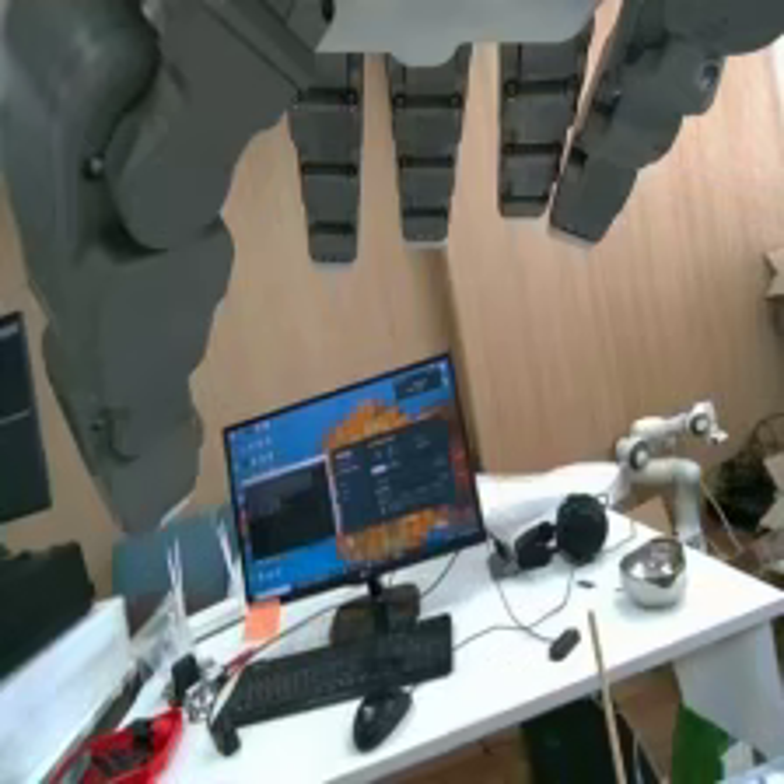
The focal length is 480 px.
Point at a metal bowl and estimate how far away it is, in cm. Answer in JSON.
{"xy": [656, 575], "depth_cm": 79.2}
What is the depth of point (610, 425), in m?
2.68
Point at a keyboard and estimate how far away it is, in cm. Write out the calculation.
Location: (264, 691)
Opposite edges: (229, 699), (450, 644)
Apparent size = √((450 − 229)² + (699 − 644)²) = 228 px
Real size ≈ 43.0 cm
Depth = focal length × real size ÷ apparent size = 480 × 43.0 ÷ 228 = 90.5 cm
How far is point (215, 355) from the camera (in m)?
2.71
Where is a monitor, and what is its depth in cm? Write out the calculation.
Location: (365, 481)
Opposite edges: (239, 523), (468, 447)
Apparent size = √((468 − 239)² + (523 − 447)²) = 241 px
Real size ≈ 52.9 cm
Depth = focal length × real size ÷ apparent size = 480 × 52.9 ÷ 241 = 105.4 cm
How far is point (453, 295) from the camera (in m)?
2.60
